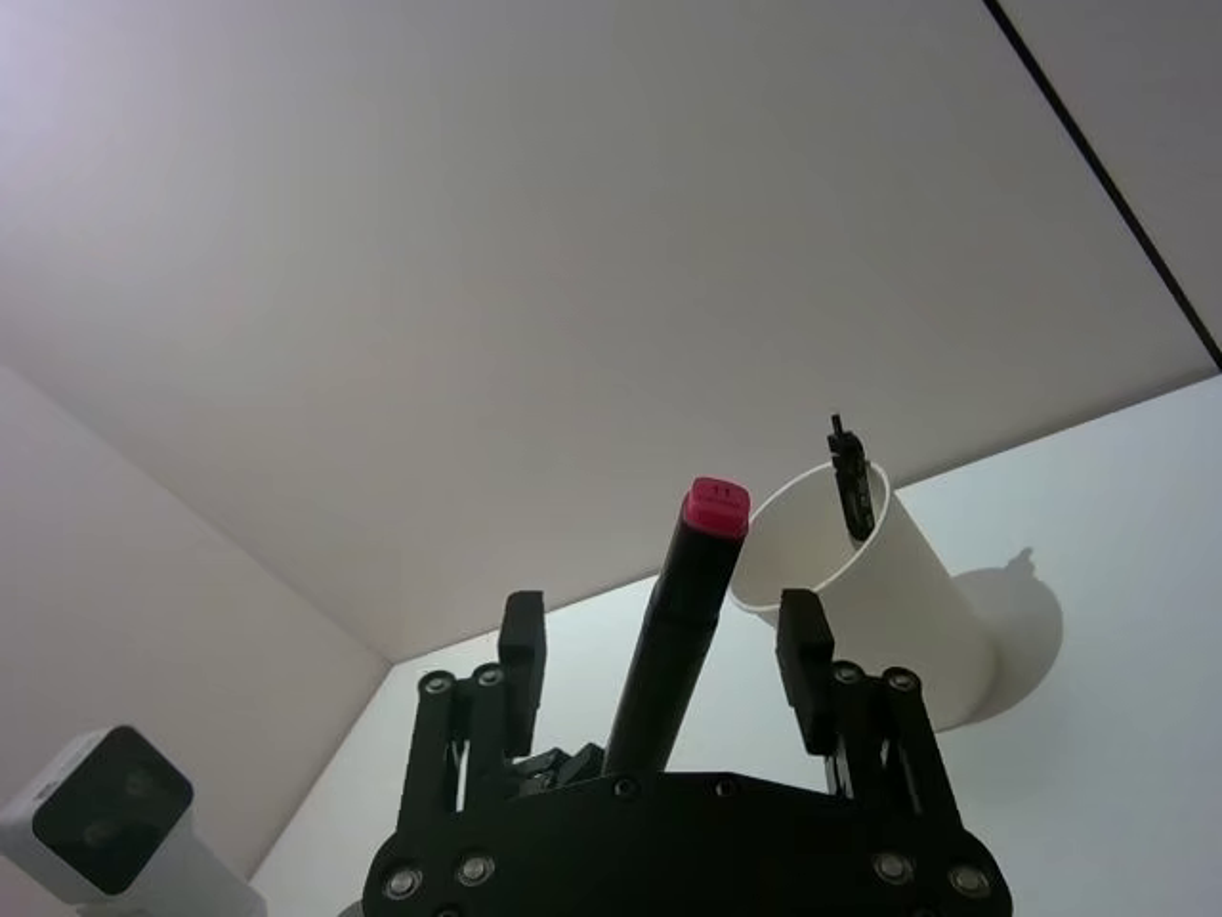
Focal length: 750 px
Operator: Next, the distance between the white paper cup @ [892, 602] and the red cap @ [715, 505]. Round it.
Robot: About 19 centimetres.
Operator: Distance of the white paper cup from the lens? Round it.
Robot: About 31 centimetres.
